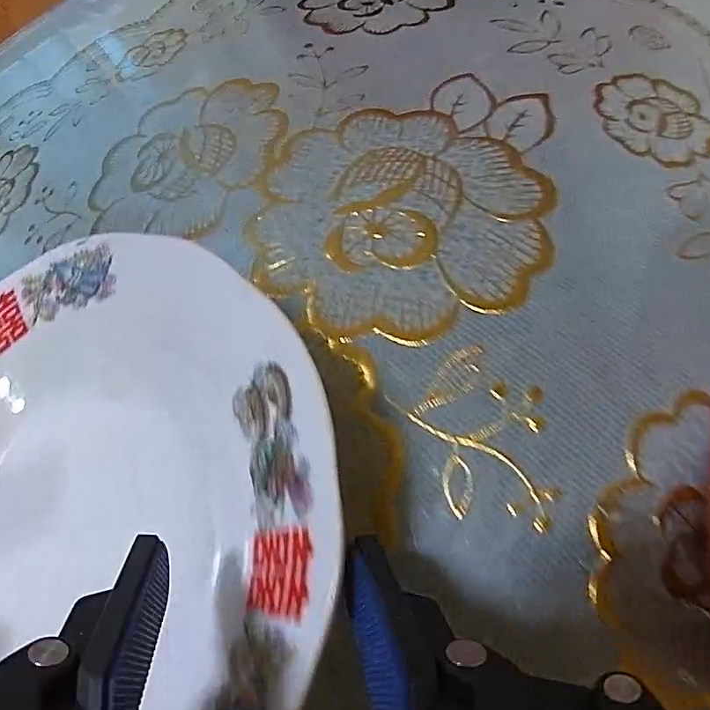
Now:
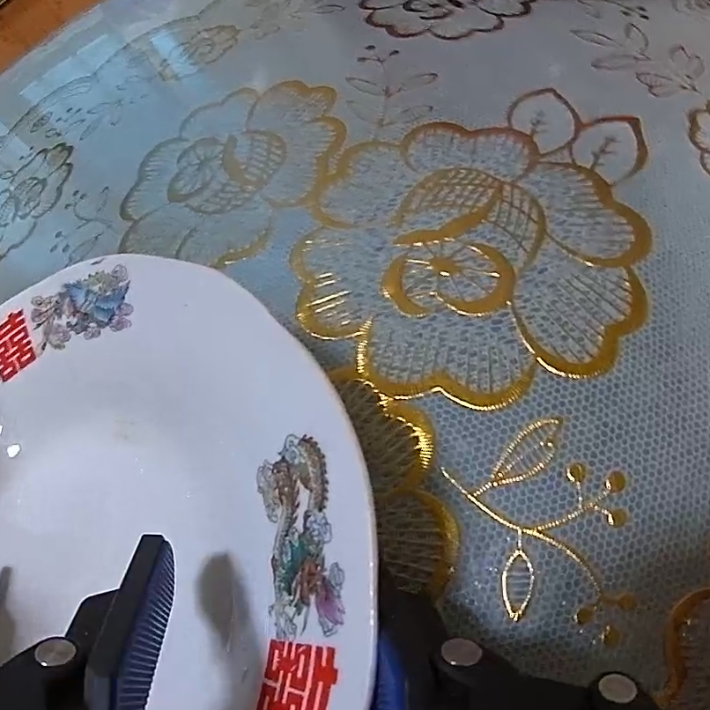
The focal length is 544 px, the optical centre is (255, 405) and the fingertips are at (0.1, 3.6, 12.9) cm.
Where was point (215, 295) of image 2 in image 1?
[189, 261]
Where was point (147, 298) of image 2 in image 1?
[128, 269]
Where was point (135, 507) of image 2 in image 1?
[124, 460]
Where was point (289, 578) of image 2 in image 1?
[265, 480]
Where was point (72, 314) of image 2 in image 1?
[60, 289]
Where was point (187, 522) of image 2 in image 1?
[171, 465]
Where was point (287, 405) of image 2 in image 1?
[256, 345]
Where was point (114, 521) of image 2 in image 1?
[106, 471]
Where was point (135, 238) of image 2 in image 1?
[104, 225]
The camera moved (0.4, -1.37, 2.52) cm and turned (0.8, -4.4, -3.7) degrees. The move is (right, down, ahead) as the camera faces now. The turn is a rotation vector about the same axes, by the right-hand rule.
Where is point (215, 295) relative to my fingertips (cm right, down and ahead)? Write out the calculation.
In image 1: (189, 261)
Lens distortion: too large to triangulate
Depth by eye: about 12.9 cm
Right of the camera = (x - centre x) * depth / focal length = (215 - 255) * 12.9 / 544 = -0.9 cm
Down from the camera = (y - centre y) * depth / focal length = (295 - 405) * 12.9 / 544 = -2.6 cm
From the fingertips = (right, down, depth) - fingertips = (-0.9, -2.6, 12.9) - (0.1, 3.6, 12.9) = (-1.0, -6.2, 0.0) cm
Is that point where the fingertips would close? no
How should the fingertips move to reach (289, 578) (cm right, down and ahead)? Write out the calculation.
In image 1: (265, 480)
Lens distortion: small
Corrected for the turn = (265, 480) rotated by (-0.8, 4.4, 3.7) degrees = (302, 490)
Disparity in y = 490 - 578 = -88 px
Pixels from centre = 490 - 405 = 85 px
Depth = (focal length * move down - pixels from centre * move ahead) / disparity = (544 * (-1.37) - 85 * 2.52) / (-88) = (-745.28 - 214.2) / (-88) = -959.48 / (-88) = 10.9 cm
Right of the camera = (x - centre x) * depth / focal length = (289 - 255) * 10.9 / 544 = 0.7 cm
Down from the camera = (y - centre y) * depth / focal length = (578 - 405) * 10.9 / 544 = 3.5 cm
From the fingertips = (right, down, depth) - fingertips = (0.7, 3.5, 10.9) - (0.1, 3.6, 12.9) = (0.6, -0.1, -2.0) cm
Is that point where the fingertips would close? yes
